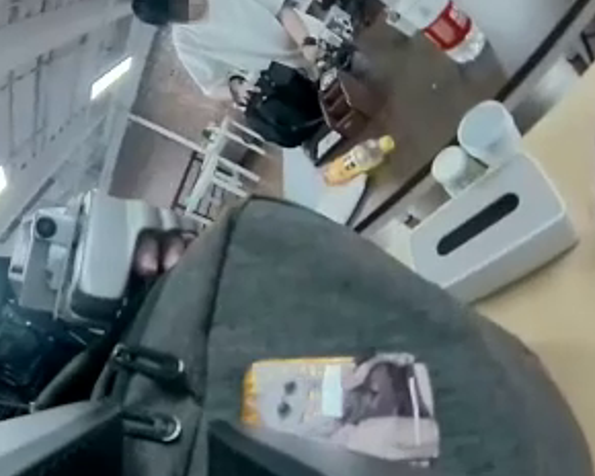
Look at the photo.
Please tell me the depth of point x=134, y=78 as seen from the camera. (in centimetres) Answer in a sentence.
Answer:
Relative to the camera, point x=134, y=78 sits at a depth of 338.5 cm.
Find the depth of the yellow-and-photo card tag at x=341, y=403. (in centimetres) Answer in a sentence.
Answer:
Relative to the camera, the yellow-and-photo card tag at x=341, y=403 sits at a depth of 10.2 cm.
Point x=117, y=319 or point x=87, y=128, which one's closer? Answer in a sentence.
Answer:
Between point x=117, y=319 and point x=87, y=128, the nearer to the camera turns out to be point x=117, y=319.
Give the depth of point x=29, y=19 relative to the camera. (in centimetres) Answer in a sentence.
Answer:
Relative to the camera, point x=29, y=19 sits at a depth of 157.0 cm.
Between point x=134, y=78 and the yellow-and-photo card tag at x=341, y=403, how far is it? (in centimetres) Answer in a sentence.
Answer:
The actual distance between the yellow-and-photo card tag at x=341, y=403 and point x=134, y=78 is close to 441.2 cm.
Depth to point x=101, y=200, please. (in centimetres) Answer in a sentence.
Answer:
Point x=101, y=200 lies at roughly 13.6 cm from the camera.
